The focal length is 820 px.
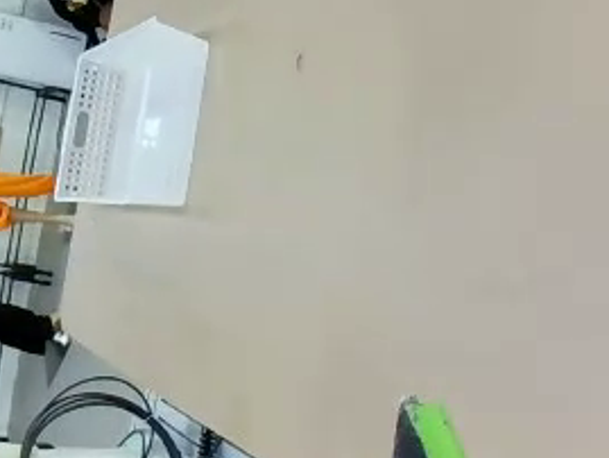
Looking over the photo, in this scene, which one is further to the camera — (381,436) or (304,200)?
(304,200)

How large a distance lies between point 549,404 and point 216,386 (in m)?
0.405

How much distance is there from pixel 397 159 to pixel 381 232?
0.182ft

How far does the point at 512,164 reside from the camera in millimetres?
517

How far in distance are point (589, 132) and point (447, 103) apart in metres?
0.133

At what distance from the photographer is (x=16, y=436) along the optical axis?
4.188m

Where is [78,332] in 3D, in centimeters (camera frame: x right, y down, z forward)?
(-32.4, 15.1, 115.2)

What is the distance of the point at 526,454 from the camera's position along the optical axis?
18.47 inches

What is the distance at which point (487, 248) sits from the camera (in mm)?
525

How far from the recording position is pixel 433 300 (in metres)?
0.560

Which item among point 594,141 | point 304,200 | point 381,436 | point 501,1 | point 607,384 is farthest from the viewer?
point 304,200

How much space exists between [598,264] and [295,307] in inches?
12.16

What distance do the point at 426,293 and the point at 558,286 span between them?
4.55 inches

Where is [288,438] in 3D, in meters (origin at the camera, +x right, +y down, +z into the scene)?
(-0.010, 0.175, 0.675)

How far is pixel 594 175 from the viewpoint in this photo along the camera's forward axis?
0.460 m

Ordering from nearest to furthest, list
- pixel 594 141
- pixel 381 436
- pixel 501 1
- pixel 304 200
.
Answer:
pixel 594 141 < pixel 501 1 < pixel 381 436 < pixel 304 200

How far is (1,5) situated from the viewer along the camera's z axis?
4167 mm

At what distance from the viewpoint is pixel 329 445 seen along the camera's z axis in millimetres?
630

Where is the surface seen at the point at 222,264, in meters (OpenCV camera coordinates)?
(-0.080, 0.035, 0.816)

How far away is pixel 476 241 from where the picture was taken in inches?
21.06

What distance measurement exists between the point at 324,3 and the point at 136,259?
0.435 m

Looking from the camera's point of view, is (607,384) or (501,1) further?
(501,1)
